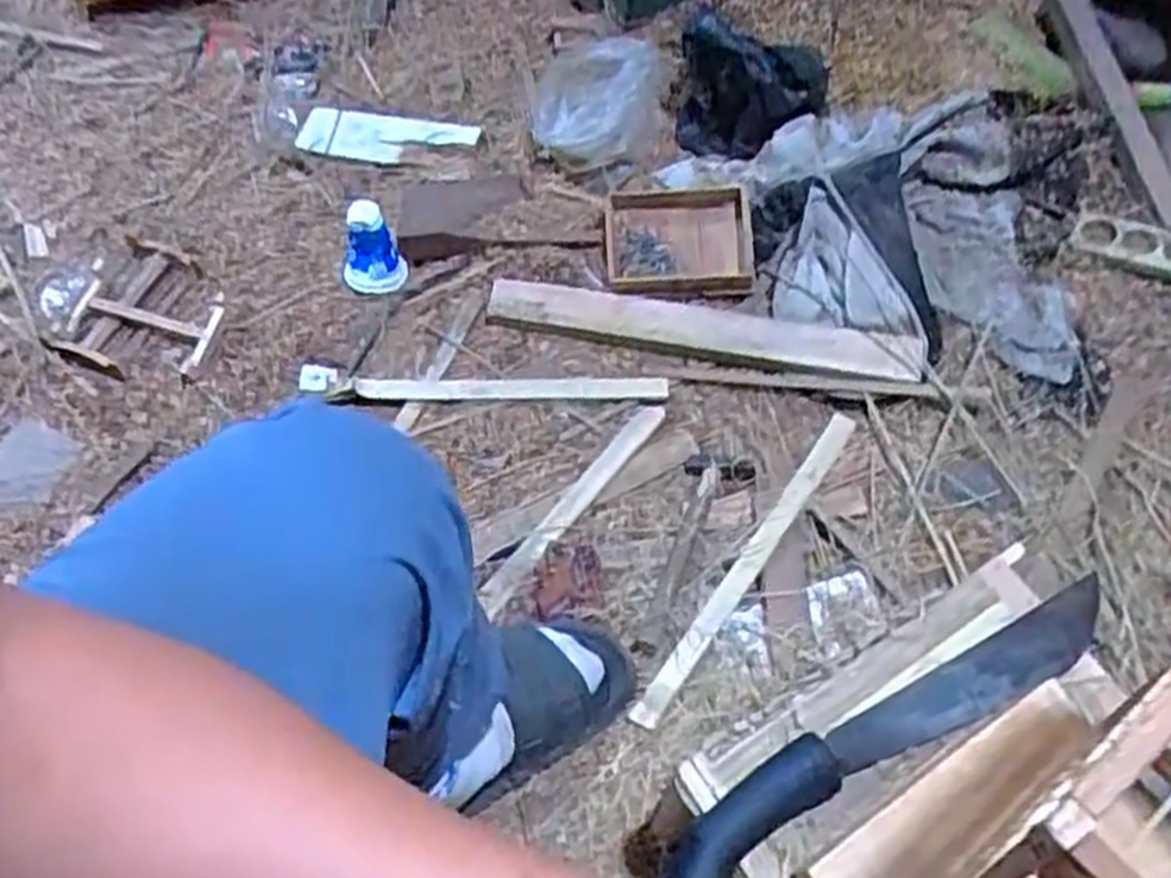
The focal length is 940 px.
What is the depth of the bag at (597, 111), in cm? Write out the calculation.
Edges: (596, 40), (595, 169)
Real size ≈ 15.4 cm
Size in pixels = sqrt((596 - 595)^2 + (169 - 40)^2) = 129 px
Distance from the camera = focal length * real size / size in pixels = 940 * 15.4 / 129 = 112.2 cm
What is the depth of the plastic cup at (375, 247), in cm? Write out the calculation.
Edges: (368, 199), (368, 295)
Real size ≈ 10.6 cm
Size in pixels = 295 - 199 = 96 px
Distance from the camera = focal length * real size / size in pixels = 940 * 10.6 / 96 = 103.8 cm
